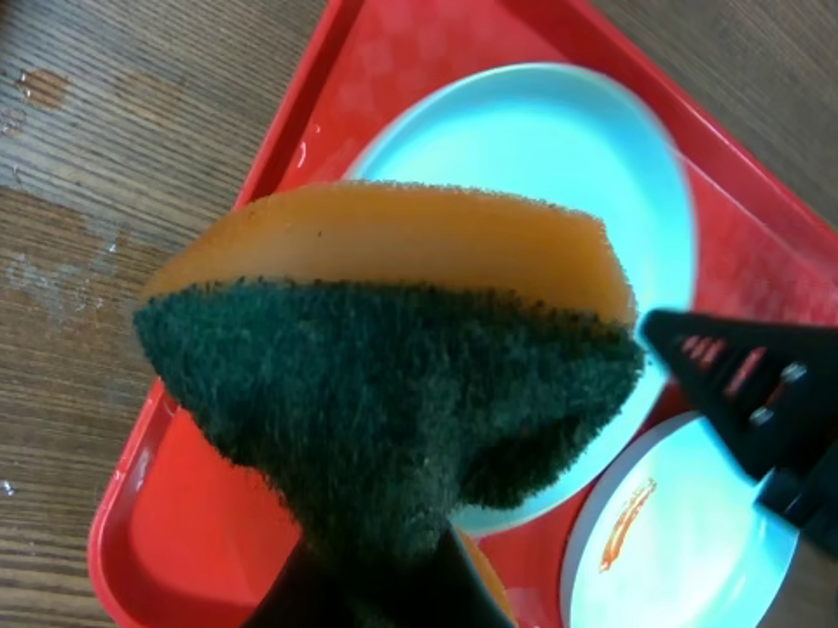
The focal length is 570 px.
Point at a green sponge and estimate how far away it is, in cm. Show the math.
Location: (411, 400)
Edge pixels: (384, 565), (390, 286)
Apparent span = √((390 − 384)² + (565 − 286)²) = 279 px
True span ≈ 3.2 cm
Depth = focal length × true span ÷ apparent span = 570 × 3.2 ÷ 279 = 6.5 cm
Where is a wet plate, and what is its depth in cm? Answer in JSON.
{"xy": [540, 131], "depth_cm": 23.9}
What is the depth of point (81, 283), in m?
0.191
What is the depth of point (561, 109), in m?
0.238
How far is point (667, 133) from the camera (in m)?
0.271
